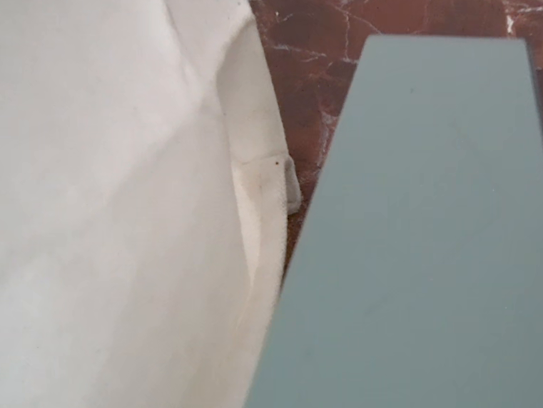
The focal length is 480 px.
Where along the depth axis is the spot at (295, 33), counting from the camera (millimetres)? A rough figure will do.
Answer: about 260mm
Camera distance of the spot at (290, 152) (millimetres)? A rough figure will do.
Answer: about 234mm
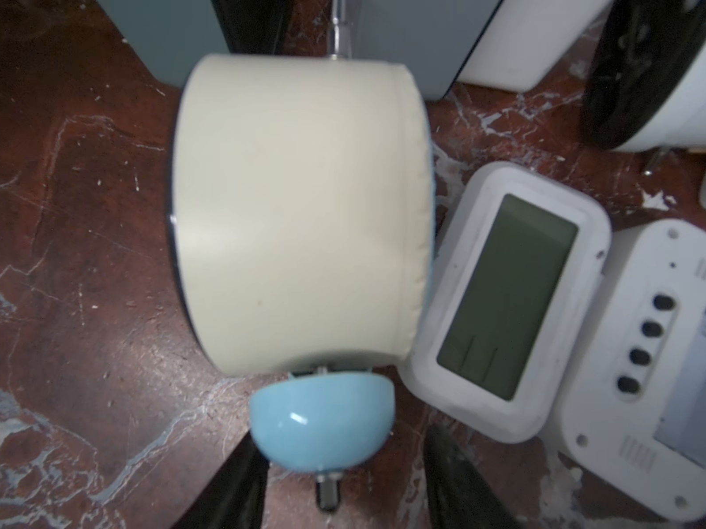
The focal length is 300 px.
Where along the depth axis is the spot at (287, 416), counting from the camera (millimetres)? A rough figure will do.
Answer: about 60mm
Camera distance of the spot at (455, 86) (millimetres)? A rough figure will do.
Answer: about 149mm
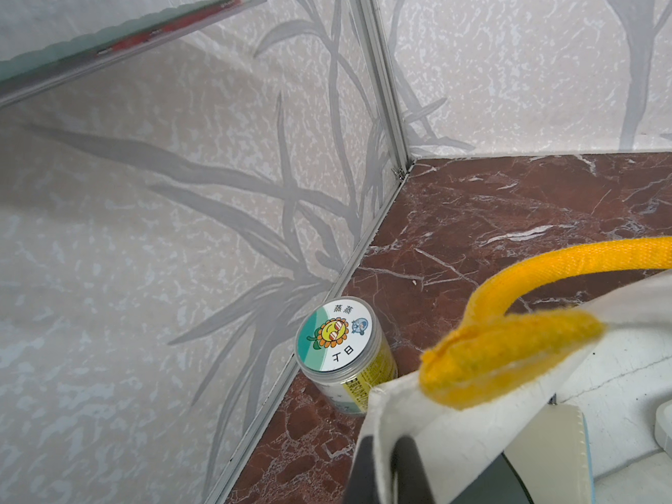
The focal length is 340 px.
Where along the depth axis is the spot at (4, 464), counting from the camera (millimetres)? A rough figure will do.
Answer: about 283mm
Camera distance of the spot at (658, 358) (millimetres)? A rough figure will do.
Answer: about 251mm
